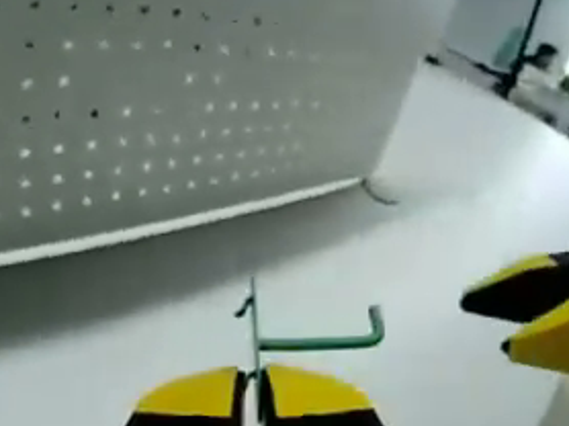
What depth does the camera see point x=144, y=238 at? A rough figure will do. 0.38 m.
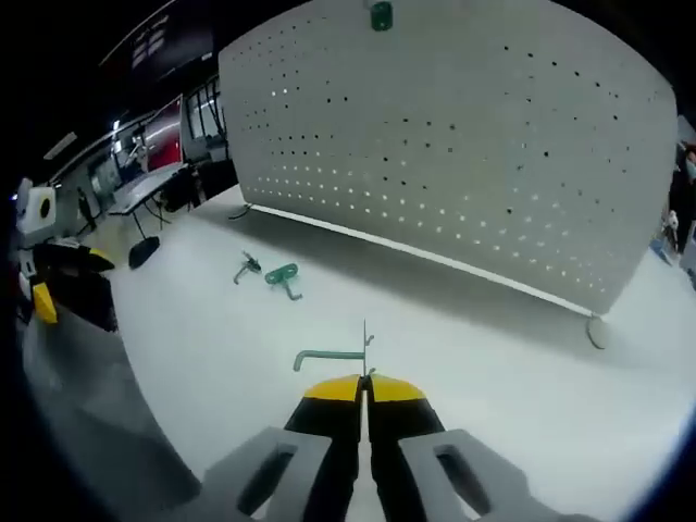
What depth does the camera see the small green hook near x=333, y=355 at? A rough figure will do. 0.21 m.
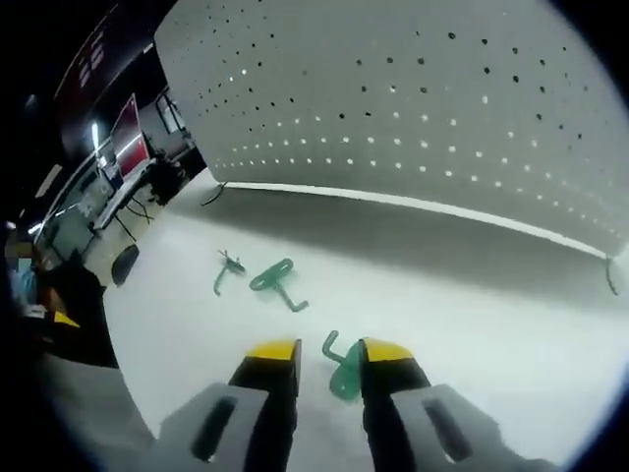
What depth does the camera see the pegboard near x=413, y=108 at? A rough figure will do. 0.13 m.
